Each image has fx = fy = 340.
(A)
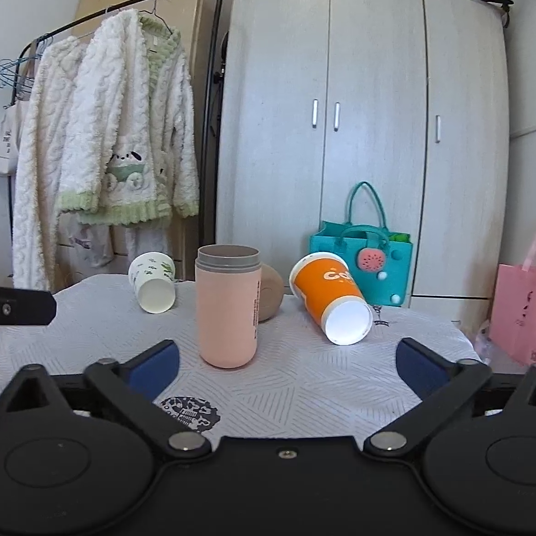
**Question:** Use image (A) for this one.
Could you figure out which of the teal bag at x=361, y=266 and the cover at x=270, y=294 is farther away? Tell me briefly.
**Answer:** The teal bag.

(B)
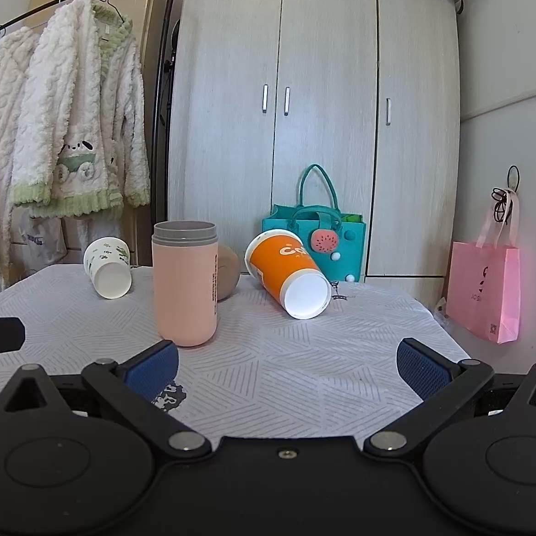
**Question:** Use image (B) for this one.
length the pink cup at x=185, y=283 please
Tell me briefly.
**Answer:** About 12 cm.

